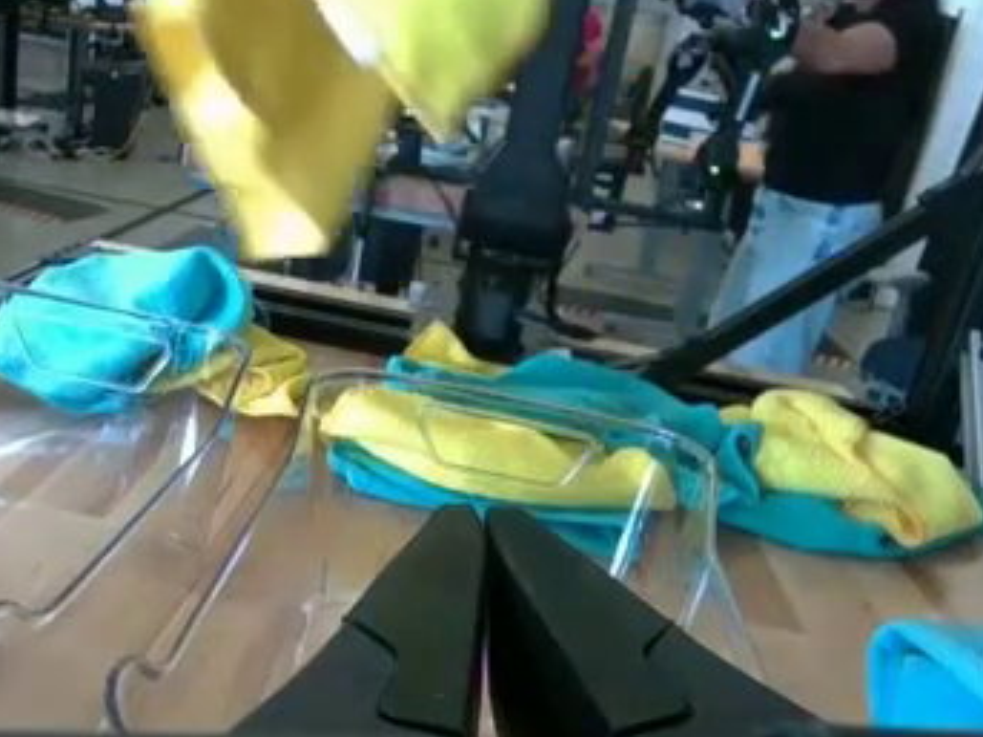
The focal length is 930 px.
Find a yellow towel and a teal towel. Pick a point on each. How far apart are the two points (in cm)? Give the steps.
Yellow towel: pixel (898, 486), depth ~ 56.5 cm
Teal towel: pixel (84, 357), depth ~ 55.1 cm
Difference across the image ~ 49.9 cm
Depth difference = 56.5 - 55.1 = 1.4 cm
Straight-line distance = sqrt(difference across the image**2 + depth difference**2) = sqrt(49.9**2 + 1.4**2) = 49.9 cm
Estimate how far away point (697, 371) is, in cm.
75.4
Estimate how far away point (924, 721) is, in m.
0.345
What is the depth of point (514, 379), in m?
0.661
